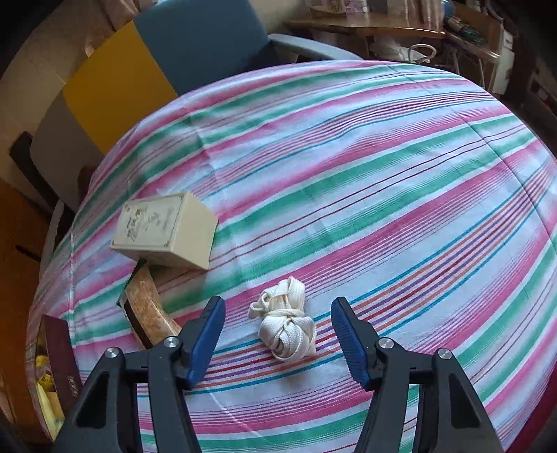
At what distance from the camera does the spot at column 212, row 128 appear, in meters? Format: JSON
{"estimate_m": 0.244}

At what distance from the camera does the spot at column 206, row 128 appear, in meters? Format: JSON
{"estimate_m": 0.243}

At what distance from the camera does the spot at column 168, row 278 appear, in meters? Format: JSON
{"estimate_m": 0.192}

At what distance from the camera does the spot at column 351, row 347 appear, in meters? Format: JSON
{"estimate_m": 0.082}

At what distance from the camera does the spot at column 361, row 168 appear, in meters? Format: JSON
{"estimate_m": 0.179}

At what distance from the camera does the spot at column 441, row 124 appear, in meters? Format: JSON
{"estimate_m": 0.174}

